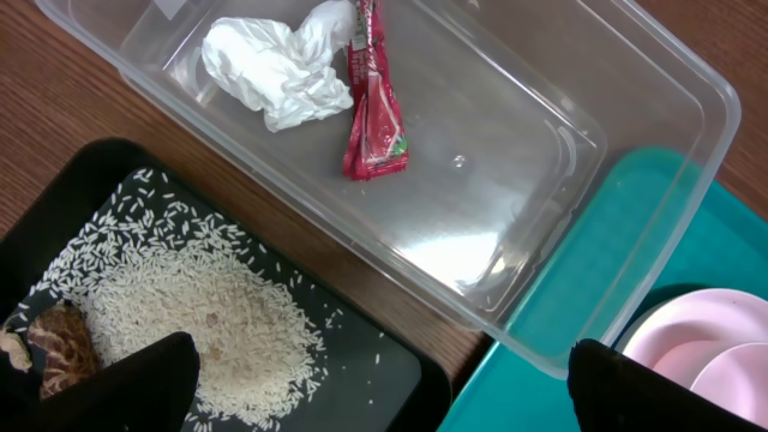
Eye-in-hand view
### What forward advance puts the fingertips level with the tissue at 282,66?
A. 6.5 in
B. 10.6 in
A

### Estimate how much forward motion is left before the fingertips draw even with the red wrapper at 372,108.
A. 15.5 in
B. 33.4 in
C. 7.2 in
C

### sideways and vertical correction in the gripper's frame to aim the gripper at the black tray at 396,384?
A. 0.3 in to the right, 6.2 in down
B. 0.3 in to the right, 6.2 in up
A

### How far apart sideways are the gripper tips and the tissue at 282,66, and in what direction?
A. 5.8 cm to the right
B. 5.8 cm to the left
B

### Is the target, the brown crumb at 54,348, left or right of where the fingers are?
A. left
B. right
A

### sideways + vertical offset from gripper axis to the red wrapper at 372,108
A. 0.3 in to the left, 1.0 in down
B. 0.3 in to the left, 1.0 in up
B

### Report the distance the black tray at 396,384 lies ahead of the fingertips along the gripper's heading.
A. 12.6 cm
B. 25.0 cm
A

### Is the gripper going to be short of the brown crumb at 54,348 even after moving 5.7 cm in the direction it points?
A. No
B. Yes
B

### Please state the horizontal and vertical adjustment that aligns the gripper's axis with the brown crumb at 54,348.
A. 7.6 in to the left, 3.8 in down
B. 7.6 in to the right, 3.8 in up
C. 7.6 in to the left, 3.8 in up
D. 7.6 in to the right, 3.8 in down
A

